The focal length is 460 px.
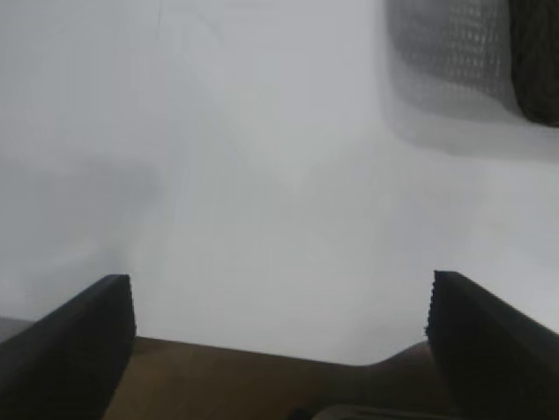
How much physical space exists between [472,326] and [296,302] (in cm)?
20.9

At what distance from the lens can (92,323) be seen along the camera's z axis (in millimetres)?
97

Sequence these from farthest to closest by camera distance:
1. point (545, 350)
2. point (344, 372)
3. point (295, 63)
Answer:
point (295, 63), point (344, 372), point (545, 350)

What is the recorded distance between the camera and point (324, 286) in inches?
12.18

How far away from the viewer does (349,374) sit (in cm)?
30.0

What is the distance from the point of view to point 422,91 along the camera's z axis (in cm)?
34.5

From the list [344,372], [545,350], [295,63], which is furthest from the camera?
[295,63]

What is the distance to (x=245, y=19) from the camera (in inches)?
13.90

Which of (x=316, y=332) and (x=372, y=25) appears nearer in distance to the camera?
(x=316, y=332)

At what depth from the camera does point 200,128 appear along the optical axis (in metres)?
0.332

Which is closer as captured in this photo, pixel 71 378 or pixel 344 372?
pixel 71 378

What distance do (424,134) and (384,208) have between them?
0.066 meters

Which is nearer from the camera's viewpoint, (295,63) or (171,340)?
(171,340)

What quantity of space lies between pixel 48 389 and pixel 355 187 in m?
0.268

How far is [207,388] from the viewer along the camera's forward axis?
0.297 metres

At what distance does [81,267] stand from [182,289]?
0.069 m

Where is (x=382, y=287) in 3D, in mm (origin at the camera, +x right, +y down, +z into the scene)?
(70, 52, 311)

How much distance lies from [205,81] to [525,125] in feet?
0.793

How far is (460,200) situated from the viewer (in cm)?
32.7

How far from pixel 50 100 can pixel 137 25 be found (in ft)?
0.282

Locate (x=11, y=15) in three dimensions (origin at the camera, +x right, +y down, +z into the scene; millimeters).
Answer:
(-202, -147, 345)

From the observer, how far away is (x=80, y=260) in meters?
0.307

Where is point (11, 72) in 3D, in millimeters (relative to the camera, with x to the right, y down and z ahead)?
(-196, -100, 335)
